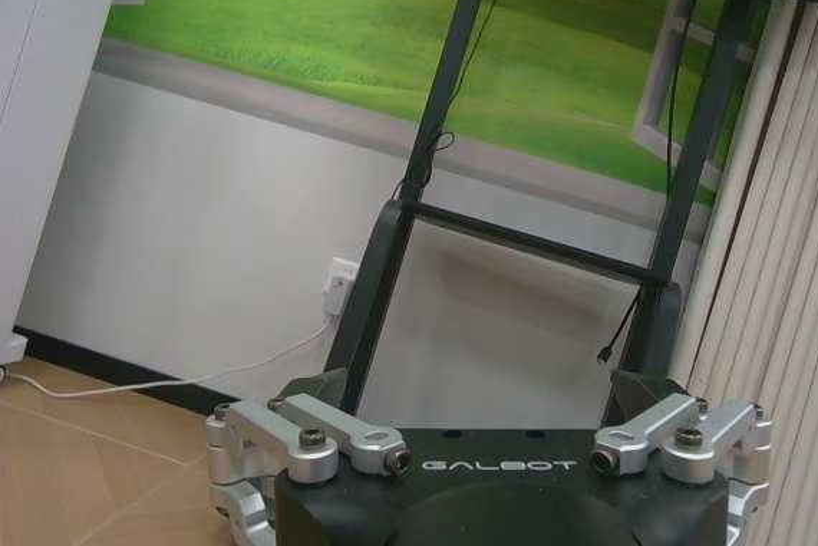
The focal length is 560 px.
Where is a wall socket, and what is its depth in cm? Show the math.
Pixel: (342, 272)
Edge pixels: (329, 313), (347, 260)
Span in the image = sqrt((347 - 329)**2 + (313 - 260)**2) = 56 px
Actual span ~ 12.4 cm
Distance = focal length * actual span / span in the image = 560 * 12.4 / 56 = 124.0 cm
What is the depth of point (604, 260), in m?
0.924
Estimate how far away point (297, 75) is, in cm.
128.7
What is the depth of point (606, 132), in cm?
124.1
